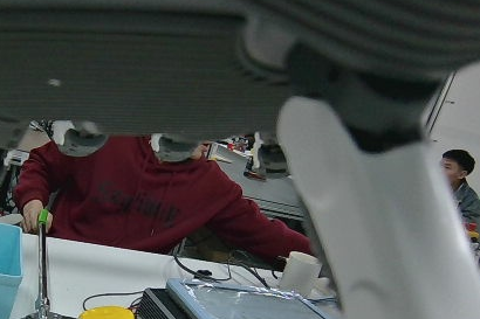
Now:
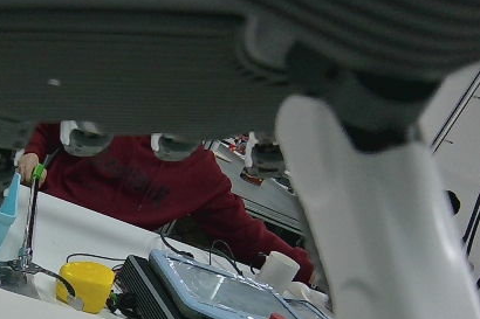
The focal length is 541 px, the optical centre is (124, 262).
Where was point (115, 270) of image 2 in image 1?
[134, 306]
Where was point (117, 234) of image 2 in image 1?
[131, 265]
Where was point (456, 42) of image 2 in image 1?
on the gripper
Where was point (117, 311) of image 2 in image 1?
out of view
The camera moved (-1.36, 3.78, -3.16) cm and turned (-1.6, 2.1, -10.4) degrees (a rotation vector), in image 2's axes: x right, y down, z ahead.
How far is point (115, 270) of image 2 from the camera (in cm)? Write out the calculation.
Match in image 1: (134, 306)
Lens distortion: small
Corrected for the turn = (134, 306) rotated by (1.6, -2.1, 10.4) degrees = (108, 290)
Disparity in y = 290 - 270 = 20 px
Pixels from centre = 290 - 262 = 28 px
Depth = (focal length · move down - pixels from centre · move ahead) / disparity = (541 · 3.78 - 28 · (-3.16)) / 20 = (2044.98 - (-88.48)) / 20 = 2133.46 / 20 = 106.7 cm
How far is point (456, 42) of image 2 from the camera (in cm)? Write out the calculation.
Match in image 1: it moves with the camera, so can't triangulate
Depth by eye ≈ 7.1 cm
